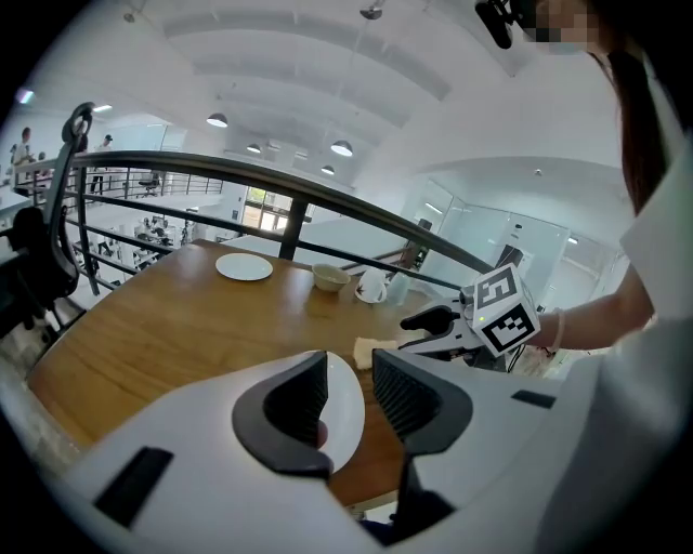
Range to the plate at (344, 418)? Approximately 0.17m.
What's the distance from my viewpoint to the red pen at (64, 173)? No red pen in this image.
